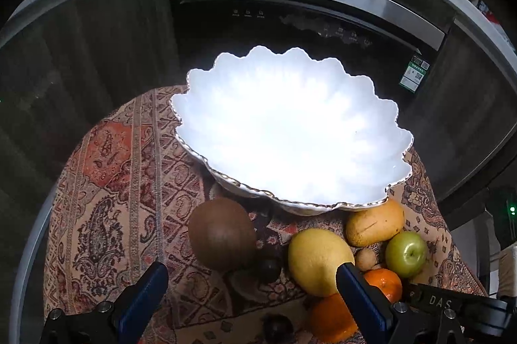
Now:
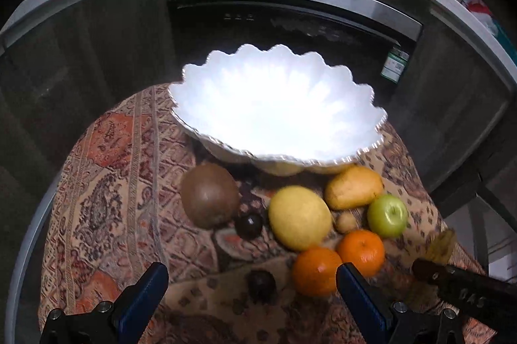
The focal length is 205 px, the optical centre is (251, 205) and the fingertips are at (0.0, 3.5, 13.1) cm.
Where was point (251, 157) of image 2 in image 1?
[271, 198]
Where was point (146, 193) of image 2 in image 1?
[149, 224]
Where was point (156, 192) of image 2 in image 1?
[160, 223]
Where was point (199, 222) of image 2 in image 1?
[210, 264]
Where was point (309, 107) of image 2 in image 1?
[328, 123]
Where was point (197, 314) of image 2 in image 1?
out of view
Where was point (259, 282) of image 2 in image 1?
[275, 325]
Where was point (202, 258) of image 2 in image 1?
[214, 301]
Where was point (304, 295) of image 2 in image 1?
[320, 337]
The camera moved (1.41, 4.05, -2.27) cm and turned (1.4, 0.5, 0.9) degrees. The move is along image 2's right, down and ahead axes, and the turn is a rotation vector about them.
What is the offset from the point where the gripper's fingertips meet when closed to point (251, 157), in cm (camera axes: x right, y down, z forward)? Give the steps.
Same point in image 1: (271, 198)
Lens distortion: small
Without the rotation = (271, 198) rotated by (-1.4, -0.5, -0.9) degrees = (269, 203)
Shift in y = 203 - 157 = 46 px
Pixels from centre = 203 - 205 = -2 px
Depth = (focal length * move down - pixels from centre * move ahead) / shift = (205 * 4.05 - (-2) * (-2.27)) / 46 = (830.25 - 4.54) / 46 = 825.71 / 46 = 18.0 cm
Right of the camera = (x - centre x) * depth / focal length = (251 - 251) * 18.0 / 205 = 0.0 cm
Down from the camera = (y - centre y) * depth / focal length = (157 - 205) * 18.0 / 205 = -4.2 cm
Offset = (right, down, depth) - fingertips = (0.0, -4.2, 18.0) - (0.0, 3.5, 13.1) = (0.0, -7.7, 4.9) cm
Between the fingers? no
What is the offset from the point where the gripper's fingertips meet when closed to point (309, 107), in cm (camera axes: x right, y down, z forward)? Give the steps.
Same point in image 1: (328, 123)
Lens distortion: too large to triangulate
Depth ~ 29.4 cm
Right of the camera ~ 9.2 cm
Down from the camera ~ -15.8 cm
Offset = (right, down, depth) - fingertips = (9.2, -15.8, 29.4) - (0.0, 3.5, 13.1) = (9.2, -19.3, 16.3) cm
Between the fingers? no
